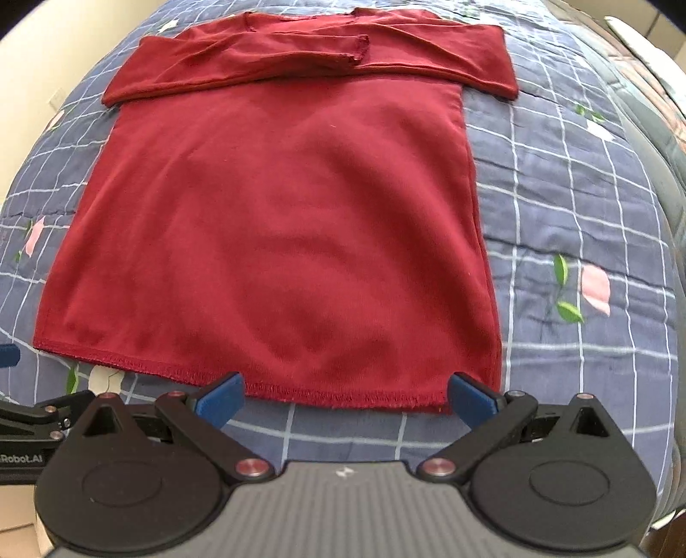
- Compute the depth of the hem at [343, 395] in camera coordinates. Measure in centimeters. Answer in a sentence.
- Measured from the camera, the hem at [343, 395] is 18.1 cm away.
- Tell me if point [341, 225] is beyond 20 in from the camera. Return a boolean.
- False
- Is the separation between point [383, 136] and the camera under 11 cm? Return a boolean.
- False
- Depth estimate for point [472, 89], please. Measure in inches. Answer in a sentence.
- From the viewpoint of this photo, point [472, 89] is 10.4 in away.
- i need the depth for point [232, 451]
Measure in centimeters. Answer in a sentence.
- In this image, the depth of point [232, 451] is roughly 6.2 cm.
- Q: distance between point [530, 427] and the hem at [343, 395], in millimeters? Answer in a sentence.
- In the real scene, point [530, 427] and the hem at [343, 395] are separated by 120 mm, point to point.
